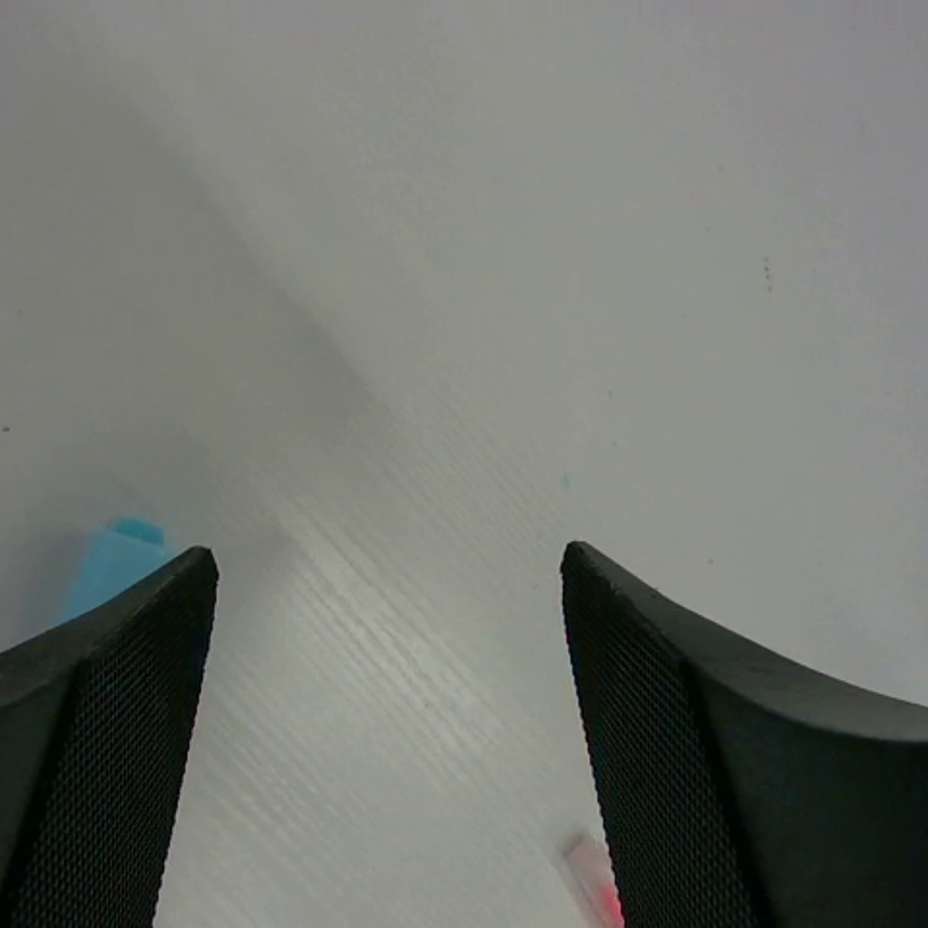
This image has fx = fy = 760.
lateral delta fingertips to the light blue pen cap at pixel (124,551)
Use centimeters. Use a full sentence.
The TCP must translate sideways to align with the light blue pen cap at pixel (124,551), by 6.2 centimetres to the left.
